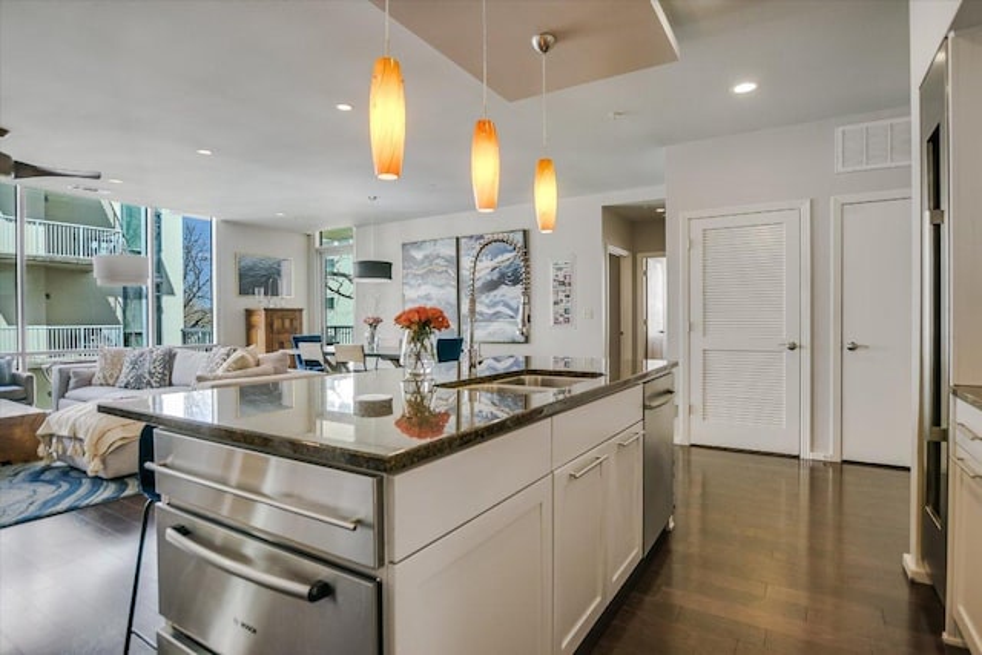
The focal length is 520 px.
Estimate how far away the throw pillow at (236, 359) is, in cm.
454.3
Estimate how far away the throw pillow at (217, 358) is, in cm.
498.4
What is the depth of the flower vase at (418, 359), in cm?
196.6
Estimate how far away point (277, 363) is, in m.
4.910
